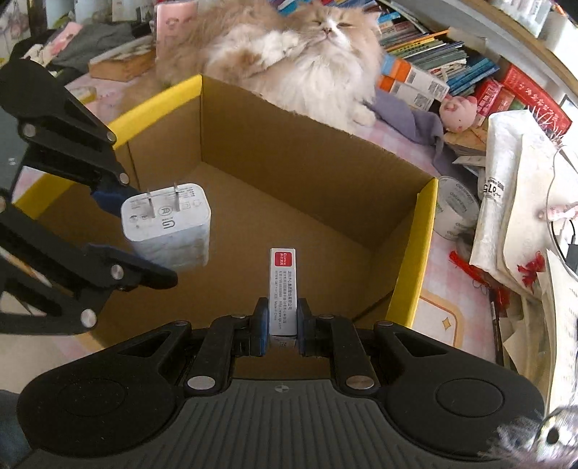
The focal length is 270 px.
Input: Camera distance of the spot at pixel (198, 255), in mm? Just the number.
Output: 147
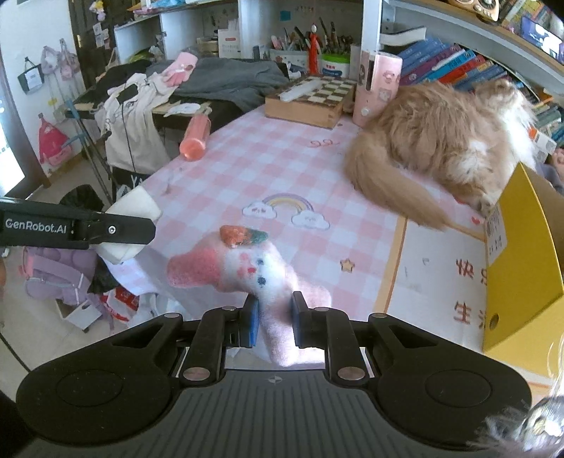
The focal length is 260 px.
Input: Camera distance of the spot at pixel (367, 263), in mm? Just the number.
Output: 265
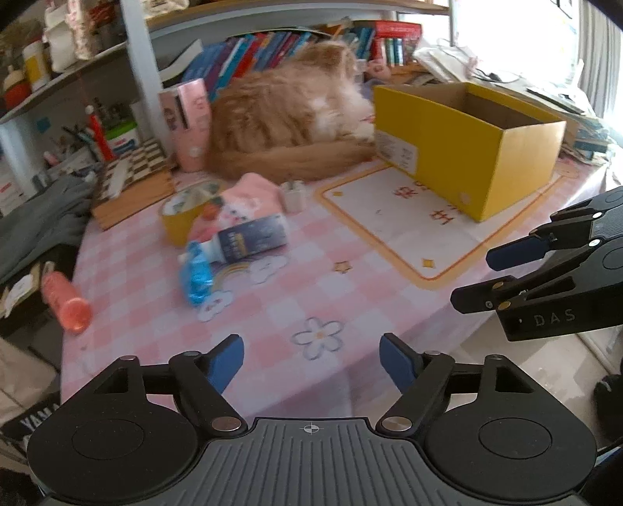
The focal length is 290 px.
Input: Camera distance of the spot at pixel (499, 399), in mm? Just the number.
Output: 61
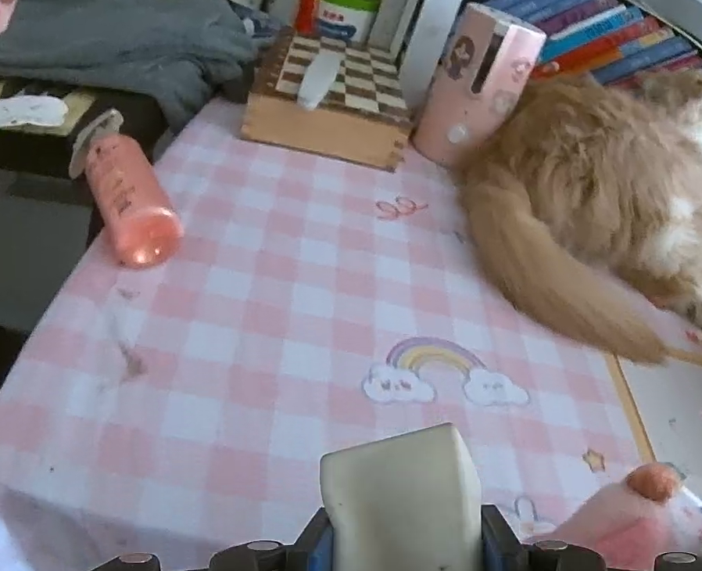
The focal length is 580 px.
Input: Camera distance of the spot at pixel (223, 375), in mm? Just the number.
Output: 290
